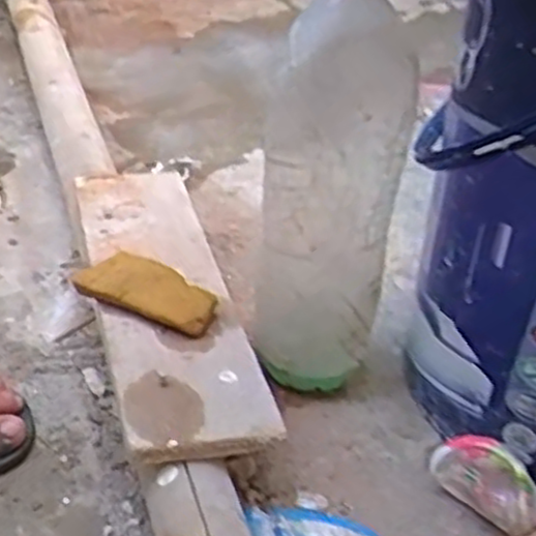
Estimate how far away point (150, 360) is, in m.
0.590
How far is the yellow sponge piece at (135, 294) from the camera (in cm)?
56.5
